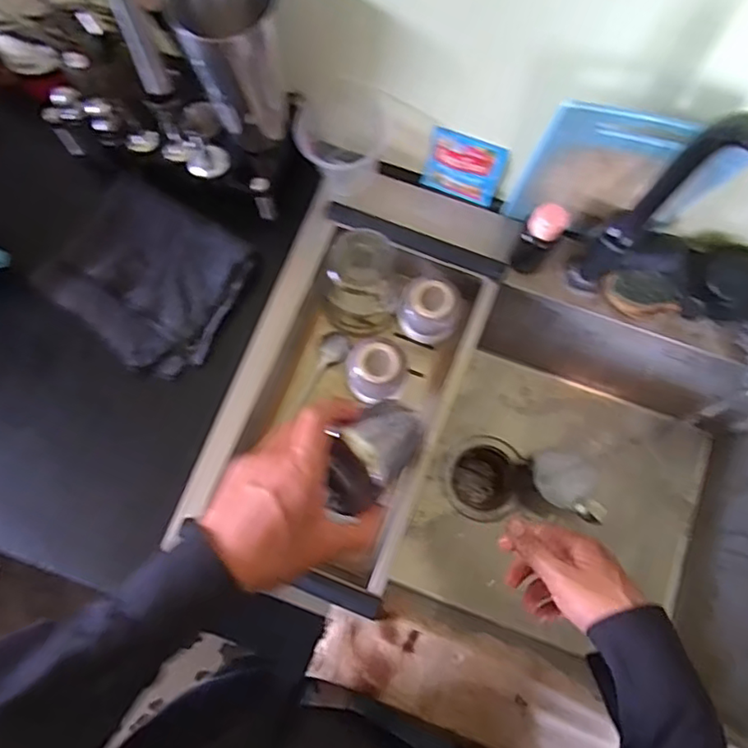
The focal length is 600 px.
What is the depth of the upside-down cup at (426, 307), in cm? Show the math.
Edge pixels: (430, 278), (430, 346)
True span ≈ 7.4 cm
Apparent span = 346 − 278 = 68 px
Distance = focal length × true span ÷ apparent span = 600 × 7.4 ÷ 68 = 65.3 cm
